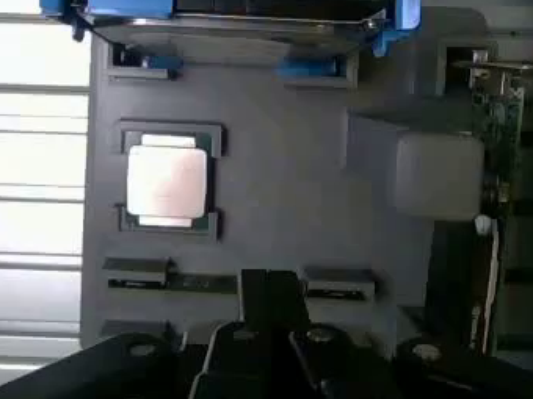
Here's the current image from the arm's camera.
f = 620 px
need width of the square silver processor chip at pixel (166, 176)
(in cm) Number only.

4.2

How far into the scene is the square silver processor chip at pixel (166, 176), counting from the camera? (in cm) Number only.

32.9

